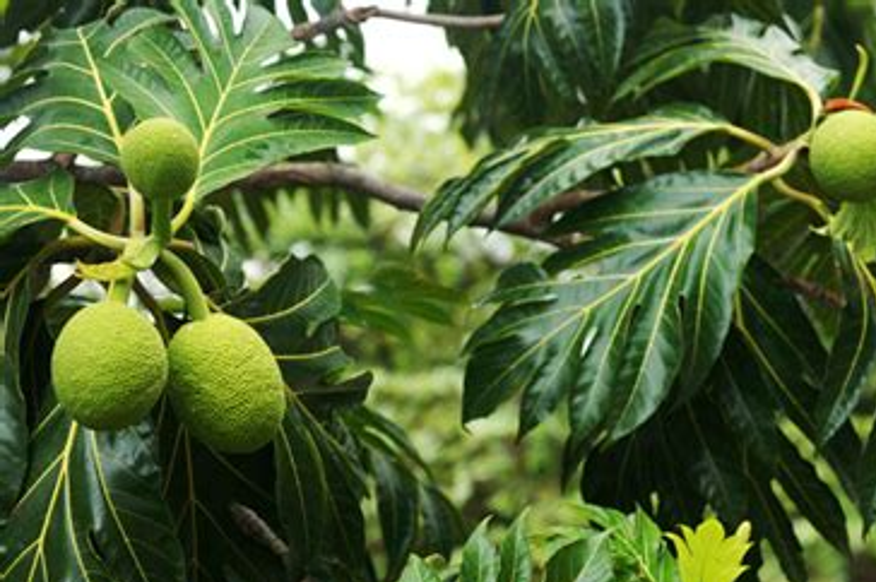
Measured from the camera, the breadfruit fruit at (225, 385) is 2.17 metres away.
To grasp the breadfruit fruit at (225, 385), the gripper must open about 0.12 metres.
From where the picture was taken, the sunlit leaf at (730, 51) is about 3.03 metres away.
